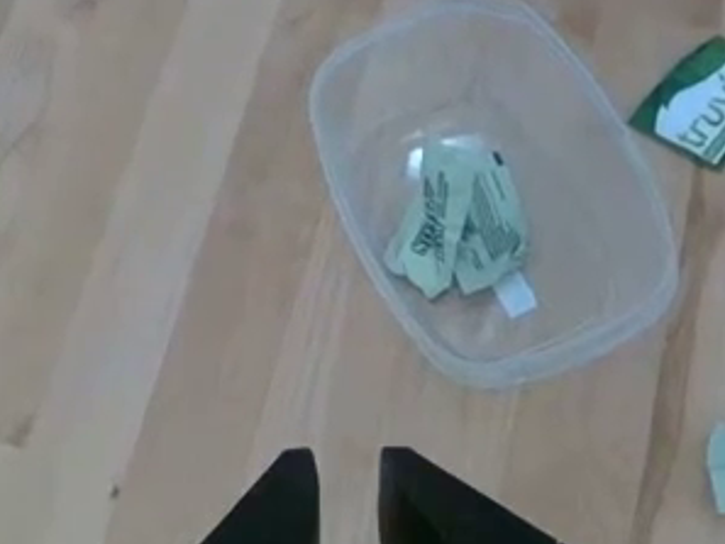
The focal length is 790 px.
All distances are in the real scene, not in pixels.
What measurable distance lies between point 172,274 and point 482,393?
0.14 metres

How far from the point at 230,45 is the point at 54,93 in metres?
0.09

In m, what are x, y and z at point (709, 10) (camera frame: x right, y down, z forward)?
(0.141, -0.107, 0.354)

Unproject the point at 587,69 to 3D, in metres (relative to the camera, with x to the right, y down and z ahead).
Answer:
(0.092, -0.084, 0.349)

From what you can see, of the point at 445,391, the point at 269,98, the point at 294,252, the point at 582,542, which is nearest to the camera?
the point at 582,542

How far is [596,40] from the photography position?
35.4 centimetres

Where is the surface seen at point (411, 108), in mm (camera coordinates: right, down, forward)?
(19, -69, 350)

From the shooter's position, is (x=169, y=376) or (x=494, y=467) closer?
(x=494, y=467)

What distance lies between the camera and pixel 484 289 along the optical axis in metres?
0.32

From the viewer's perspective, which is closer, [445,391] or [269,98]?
[445,391]

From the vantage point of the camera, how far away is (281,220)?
337mm

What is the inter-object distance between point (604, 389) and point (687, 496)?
0.04 m

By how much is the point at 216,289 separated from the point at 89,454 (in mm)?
86

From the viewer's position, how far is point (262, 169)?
0.35 m

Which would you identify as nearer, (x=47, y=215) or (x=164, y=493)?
(x=164, y=493)

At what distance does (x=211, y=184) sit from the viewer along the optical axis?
1.137 feet

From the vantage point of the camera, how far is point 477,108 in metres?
0.35

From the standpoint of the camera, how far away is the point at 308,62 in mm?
365

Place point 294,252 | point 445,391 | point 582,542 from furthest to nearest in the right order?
1. point 294,252
2. point 445,391
3. point 582,542

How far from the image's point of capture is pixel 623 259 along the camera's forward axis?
316 mm

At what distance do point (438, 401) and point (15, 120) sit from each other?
24.0 centimetres

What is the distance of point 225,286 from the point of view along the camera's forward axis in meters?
0.33

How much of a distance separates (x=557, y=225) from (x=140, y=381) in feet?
0.59
